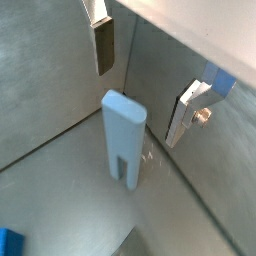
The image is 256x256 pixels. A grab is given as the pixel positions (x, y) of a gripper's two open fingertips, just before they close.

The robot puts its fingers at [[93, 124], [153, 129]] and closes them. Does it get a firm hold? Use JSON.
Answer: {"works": true}

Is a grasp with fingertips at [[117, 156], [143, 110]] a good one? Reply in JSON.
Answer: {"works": true}

